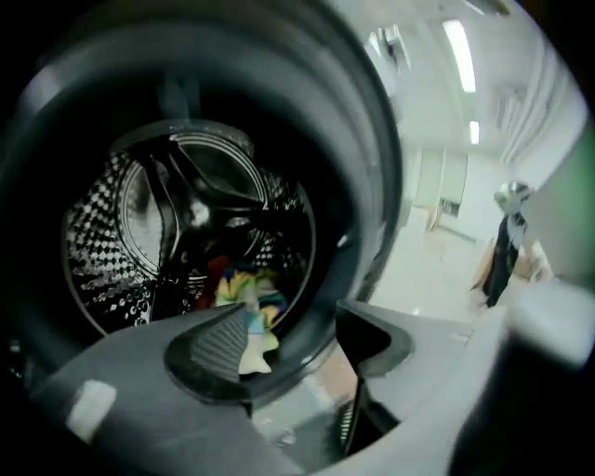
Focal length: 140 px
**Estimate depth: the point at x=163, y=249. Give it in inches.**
14.2 inches

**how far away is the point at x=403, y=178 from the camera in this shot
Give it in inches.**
5.1 inches

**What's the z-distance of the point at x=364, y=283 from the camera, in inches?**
8.4 inches

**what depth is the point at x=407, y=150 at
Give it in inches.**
4.5 inches

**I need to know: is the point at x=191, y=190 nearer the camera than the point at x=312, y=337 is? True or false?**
False

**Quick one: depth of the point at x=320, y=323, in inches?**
8.7 inches

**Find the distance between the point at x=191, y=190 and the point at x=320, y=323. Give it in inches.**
19.8 inches

